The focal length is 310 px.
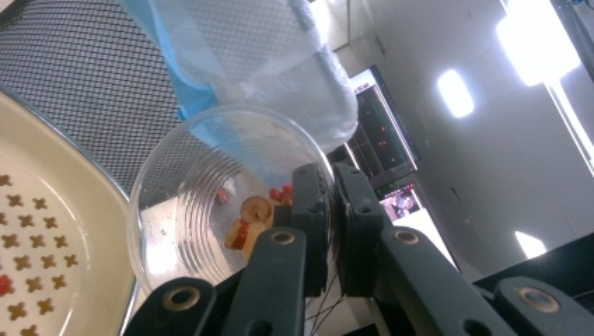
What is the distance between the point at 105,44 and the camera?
0.181 metres

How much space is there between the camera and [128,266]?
16.0cm

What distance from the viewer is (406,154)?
1.784m

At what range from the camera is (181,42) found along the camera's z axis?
15.5 cm

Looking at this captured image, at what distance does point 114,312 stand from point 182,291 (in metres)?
0.120

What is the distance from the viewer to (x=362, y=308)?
1480mm

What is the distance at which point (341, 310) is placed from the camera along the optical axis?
4.894 ft

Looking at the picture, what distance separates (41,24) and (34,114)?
0.267ft

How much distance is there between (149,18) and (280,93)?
74 millimetres

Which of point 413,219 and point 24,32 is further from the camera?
point 413,219

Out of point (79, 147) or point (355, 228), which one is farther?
point (79, 147)

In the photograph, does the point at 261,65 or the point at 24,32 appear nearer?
the point at 261,65

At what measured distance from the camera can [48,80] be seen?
0.191m

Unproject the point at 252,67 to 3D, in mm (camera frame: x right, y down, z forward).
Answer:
(-23, -53, 162)

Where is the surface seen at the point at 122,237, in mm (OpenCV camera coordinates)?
(-97, 39, 170)

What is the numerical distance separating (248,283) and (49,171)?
162mm

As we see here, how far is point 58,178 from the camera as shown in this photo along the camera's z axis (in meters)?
0.163
